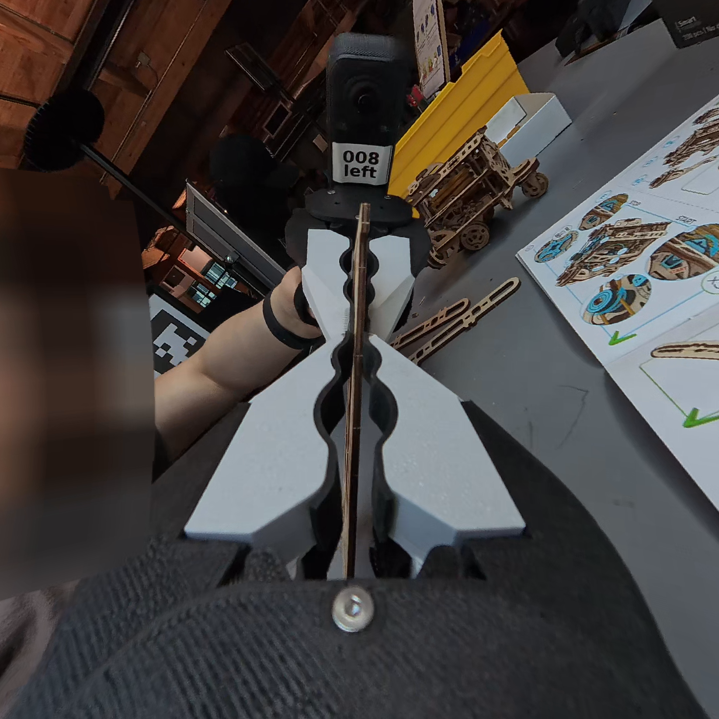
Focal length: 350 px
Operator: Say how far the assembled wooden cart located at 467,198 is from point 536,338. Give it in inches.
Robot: Straight line: 7.3 inches.
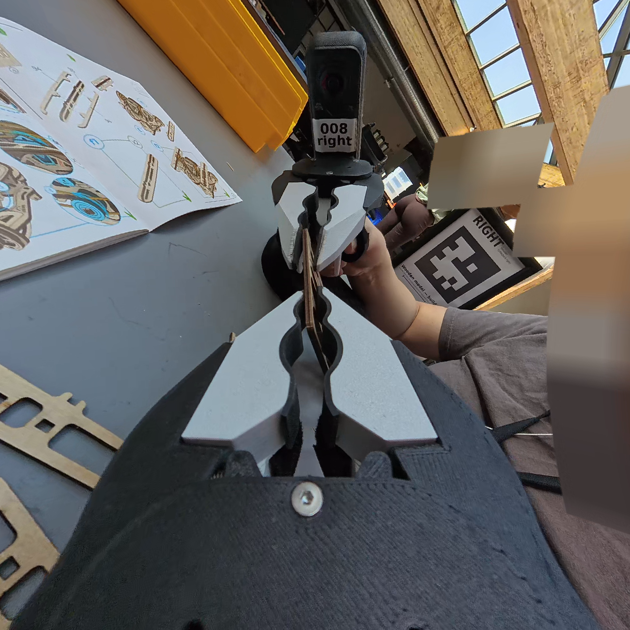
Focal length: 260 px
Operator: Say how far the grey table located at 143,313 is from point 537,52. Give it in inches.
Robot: Straight line: 188.2 inches.
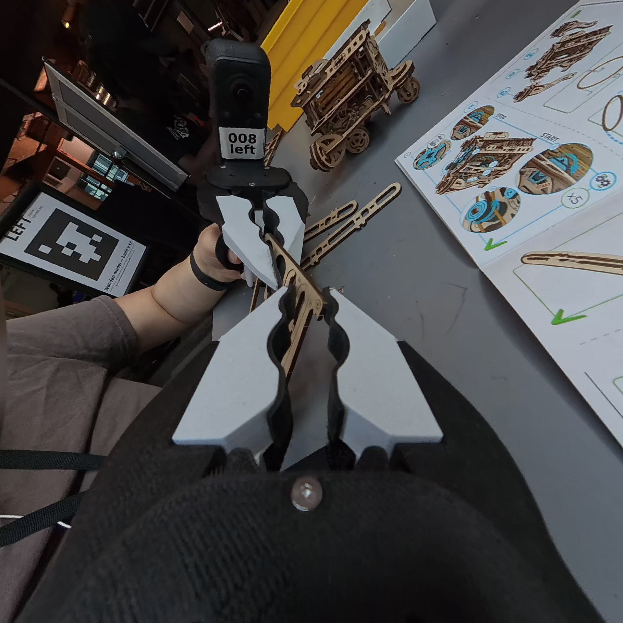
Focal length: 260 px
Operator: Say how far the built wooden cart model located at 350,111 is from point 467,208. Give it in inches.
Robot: Straight line: 7.2 inches.
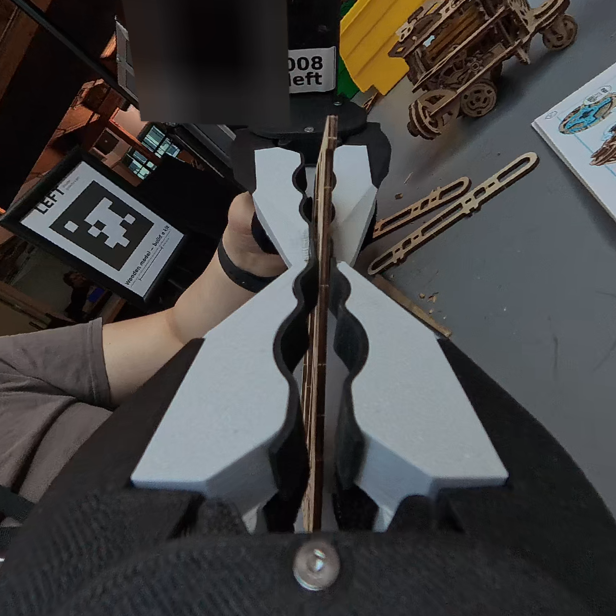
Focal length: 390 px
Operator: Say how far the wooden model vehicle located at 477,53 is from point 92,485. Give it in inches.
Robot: Straight line: 13.5 inches.
